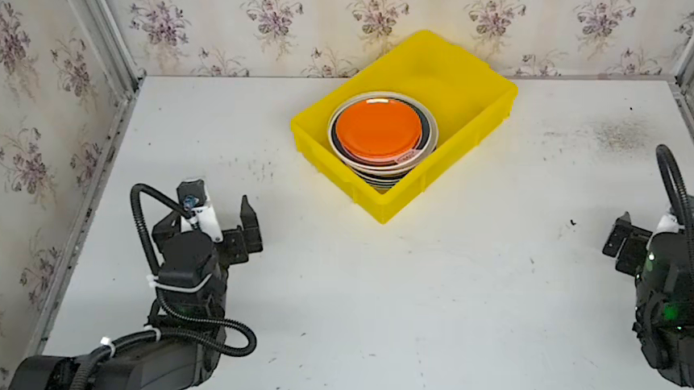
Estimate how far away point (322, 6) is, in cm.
117.5
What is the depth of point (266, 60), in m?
1.241
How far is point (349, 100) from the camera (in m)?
1.095
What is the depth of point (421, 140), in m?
1.036
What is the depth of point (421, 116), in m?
1.067
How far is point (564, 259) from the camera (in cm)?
98.1
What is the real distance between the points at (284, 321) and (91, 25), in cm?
66.2
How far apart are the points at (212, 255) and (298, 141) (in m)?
0.395
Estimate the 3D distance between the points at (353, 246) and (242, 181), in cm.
25.2
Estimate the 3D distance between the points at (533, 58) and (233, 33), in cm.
63.4
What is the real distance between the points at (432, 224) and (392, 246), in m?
0.078
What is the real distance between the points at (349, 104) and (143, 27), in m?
0.471
